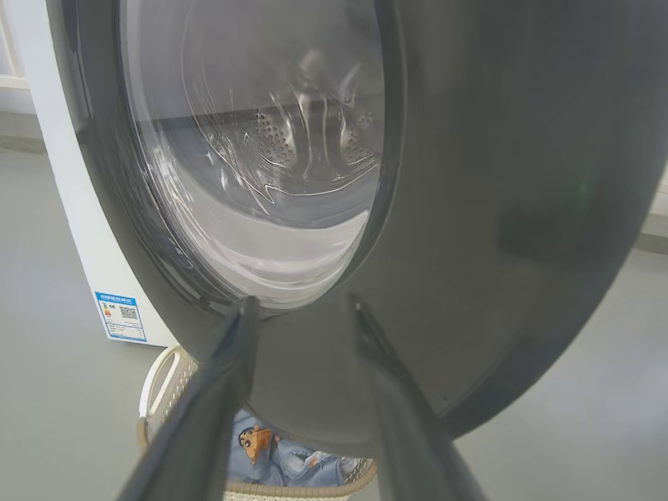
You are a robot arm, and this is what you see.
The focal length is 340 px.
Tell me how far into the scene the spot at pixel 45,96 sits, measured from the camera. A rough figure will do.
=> 339 millimeters.
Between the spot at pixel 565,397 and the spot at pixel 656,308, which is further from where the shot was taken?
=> The spot at pixel 656,308.
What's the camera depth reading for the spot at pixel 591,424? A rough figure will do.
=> 637 millimeters.
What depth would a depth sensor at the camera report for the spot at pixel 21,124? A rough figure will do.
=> 1038 millimeters.
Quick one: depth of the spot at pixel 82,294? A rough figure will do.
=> 653 millimeters.
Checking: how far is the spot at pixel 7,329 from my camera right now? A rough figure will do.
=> 562 millimeters.
